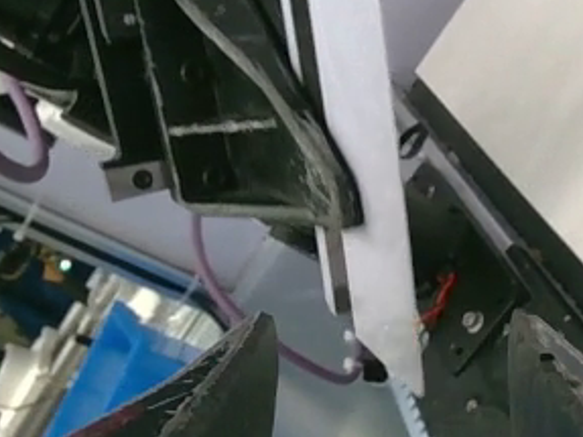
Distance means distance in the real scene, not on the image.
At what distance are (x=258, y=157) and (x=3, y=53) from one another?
0.477 ft

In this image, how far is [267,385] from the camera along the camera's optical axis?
0.466 ft

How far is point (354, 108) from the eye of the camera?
167mm

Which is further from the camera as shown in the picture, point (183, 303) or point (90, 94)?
point (183, 303)

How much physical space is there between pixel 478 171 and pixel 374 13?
42.3cm

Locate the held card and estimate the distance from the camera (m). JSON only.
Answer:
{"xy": [364, 167], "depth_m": 0.169}

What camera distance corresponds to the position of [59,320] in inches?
56.82

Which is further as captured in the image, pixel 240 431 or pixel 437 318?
pixel 437 318

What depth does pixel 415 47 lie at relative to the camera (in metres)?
0.801

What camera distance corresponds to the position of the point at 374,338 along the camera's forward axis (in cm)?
18.5

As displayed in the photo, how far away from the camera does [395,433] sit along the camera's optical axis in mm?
503

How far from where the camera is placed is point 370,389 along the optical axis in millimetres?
551

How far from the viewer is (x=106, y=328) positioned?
2.518 feet

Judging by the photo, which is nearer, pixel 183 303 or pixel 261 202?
pixel 261 202

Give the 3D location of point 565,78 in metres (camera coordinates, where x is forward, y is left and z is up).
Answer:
(0.514, -0.184, 0.094)

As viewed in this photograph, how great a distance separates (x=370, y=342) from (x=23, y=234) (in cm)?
66.7

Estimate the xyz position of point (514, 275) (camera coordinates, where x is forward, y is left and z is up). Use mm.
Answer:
(461, -133, -34)

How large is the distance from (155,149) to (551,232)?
0.949ft
